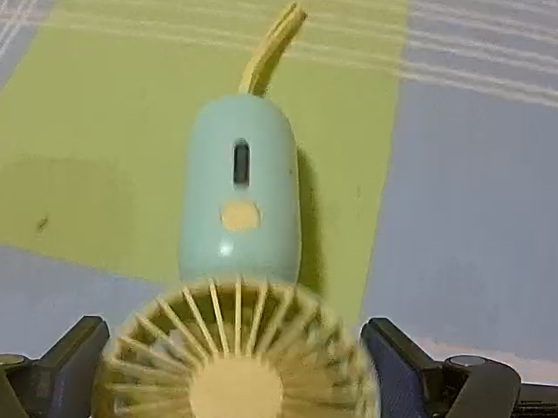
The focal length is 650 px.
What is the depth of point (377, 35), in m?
0.246
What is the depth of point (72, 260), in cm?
20.1
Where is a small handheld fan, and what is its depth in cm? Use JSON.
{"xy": [235, 391], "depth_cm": 12.1}
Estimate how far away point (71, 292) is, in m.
0.195
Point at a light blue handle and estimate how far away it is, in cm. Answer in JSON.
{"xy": [235, 227], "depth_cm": 15.0}
